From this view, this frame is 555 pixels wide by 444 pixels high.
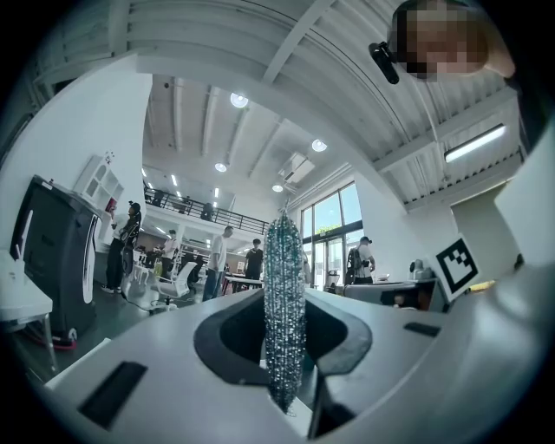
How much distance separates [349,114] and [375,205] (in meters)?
2.780

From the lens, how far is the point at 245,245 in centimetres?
578.9

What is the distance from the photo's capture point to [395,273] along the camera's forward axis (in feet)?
7.617

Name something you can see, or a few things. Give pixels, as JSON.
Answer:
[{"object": "cloth", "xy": [285, 303]}]

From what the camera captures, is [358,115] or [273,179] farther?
[273,179]

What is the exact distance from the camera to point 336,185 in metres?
4.484

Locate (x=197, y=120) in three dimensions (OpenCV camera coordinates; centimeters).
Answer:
(-295.0, -365.9, 348.7)

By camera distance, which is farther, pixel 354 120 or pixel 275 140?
pixel 275 140

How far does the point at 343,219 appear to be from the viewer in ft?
13.752

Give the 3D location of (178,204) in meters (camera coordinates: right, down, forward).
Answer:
(-4.215, -0.727, 4.587)

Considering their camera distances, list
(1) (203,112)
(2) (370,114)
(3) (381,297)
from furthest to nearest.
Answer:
(1) (203,112)
(2) (370,114)
(3) (381,297)

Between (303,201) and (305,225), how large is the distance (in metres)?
1.089

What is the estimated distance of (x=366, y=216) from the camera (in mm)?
3299

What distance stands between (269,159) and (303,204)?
8.013 ft

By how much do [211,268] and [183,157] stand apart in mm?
5301

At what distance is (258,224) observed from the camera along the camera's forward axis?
19.923 ft

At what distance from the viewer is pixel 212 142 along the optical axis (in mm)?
4504

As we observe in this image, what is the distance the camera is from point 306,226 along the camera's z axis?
5678 mm
